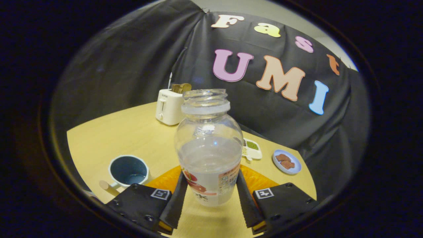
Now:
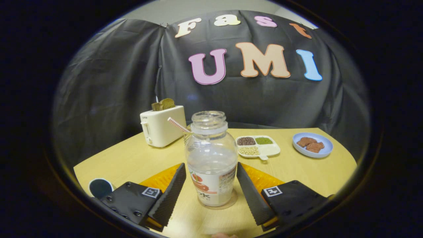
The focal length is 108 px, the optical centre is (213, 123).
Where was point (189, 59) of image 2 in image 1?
[216, 51]
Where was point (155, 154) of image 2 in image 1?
[162, 130]
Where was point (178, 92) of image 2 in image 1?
[194, 76]
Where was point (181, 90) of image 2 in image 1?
[197, 76]
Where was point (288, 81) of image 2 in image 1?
[292, 104]
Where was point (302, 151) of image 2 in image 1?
[277, 164]
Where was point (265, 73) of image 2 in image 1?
[276, 90]
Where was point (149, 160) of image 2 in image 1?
[155, 136]
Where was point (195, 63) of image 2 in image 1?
[219, 57]
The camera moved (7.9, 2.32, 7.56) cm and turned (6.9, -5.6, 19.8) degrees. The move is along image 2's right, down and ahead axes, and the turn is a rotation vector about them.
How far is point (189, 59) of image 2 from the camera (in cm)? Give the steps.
Match in image 1: (216, 51)
Lens distortion: too large to triangulate
Estimated depth ≈ 72.5 cm
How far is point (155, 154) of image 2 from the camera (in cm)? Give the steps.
Match in image 1: (162, 130)
Lens distortion: too large to triangulate
Estimated depth ≈ 36.0 cm
